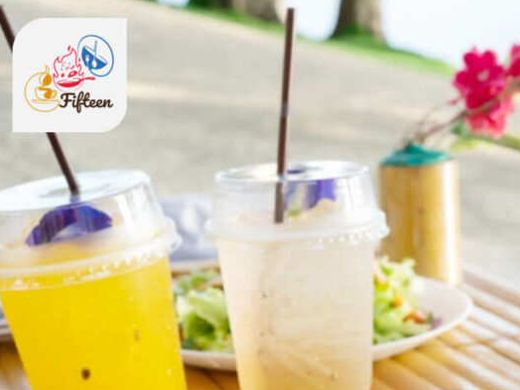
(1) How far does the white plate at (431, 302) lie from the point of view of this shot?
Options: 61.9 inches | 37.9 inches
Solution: 37.9 inches
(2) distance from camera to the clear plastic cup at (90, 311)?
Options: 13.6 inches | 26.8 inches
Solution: 26.8 inches
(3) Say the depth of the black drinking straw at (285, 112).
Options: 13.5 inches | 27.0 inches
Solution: 27.0 inches
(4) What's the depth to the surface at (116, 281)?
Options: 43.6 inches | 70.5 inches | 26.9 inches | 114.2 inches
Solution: 26.9 inches
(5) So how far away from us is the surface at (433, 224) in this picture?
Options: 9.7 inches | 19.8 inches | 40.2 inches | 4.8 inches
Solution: 40.2 inches
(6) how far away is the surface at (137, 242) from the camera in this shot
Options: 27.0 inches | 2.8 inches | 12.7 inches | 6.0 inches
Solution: 27.0 inches
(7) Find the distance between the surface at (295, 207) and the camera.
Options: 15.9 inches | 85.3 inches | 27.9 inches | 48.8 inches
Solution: 27.9 inches
